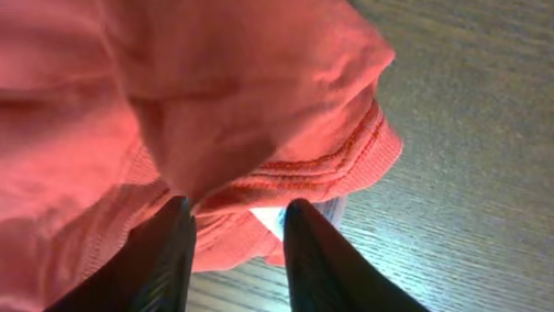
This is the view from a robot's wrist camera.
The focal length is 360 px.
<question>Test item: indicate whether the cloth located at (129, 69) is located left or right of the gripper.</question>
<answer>left</answer>
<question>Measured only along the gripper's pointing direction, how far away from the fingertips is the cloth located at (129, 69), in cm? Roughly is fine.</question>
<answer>approx. 4 cm</answer>
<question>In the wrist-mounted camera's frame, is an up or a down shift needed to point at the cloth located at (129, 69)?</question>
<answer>up</answer>
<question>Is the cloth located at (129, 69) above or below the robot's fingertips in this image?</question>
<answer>above</answer>
